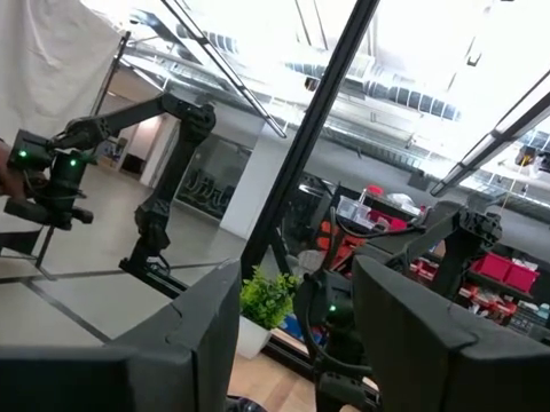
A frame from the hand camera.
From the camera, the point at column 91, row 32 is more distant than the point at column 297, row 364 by 1.38 meters.
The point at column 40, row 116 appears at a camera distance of 2.01 meters.
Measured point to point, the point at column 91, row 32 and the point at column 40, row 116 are 0.56 meters apart.
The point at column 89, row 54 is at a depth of 2.14 meters.
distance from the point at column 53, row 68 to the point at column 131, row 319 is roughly 1.58 meters
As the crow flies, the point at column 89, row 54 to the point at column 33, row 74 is 0.38 meters.
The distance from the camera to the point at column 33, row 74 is 1.87 meters.
